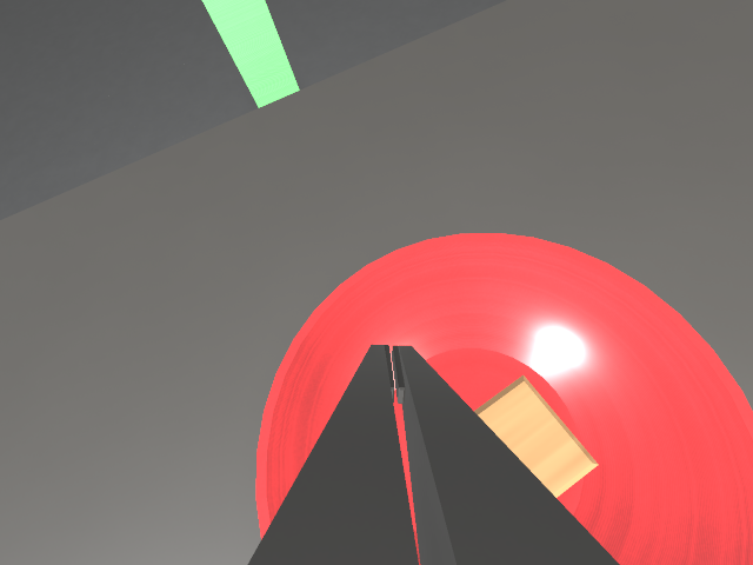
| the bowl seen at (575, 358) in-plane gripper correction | 0.065 metres right and 0.009 metres down |
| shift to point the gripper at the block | 0.036 metres right and 0.011 metres down |
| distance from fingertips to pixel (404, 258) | 0.031 metres |
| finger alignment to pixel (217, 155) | 0.091 metres left and 0.057 metres up |
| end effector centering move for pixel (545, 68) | 0.090 metres right and 0.101 metres up |
